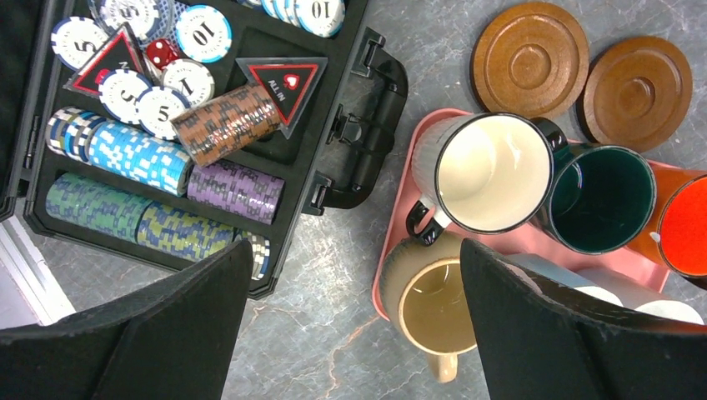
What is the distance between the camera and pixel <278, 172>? 29.5 cm
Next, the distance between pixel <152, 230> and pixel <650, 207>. 39.3 cm
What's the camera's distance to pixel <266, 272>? 30.9 cm
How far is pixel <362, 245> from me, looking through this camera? 36.6 cm
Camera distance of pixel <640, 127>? 35.4 cm
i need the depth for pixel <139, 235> 28.0 cm
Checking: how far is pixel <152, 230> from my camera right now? 28.0 cm
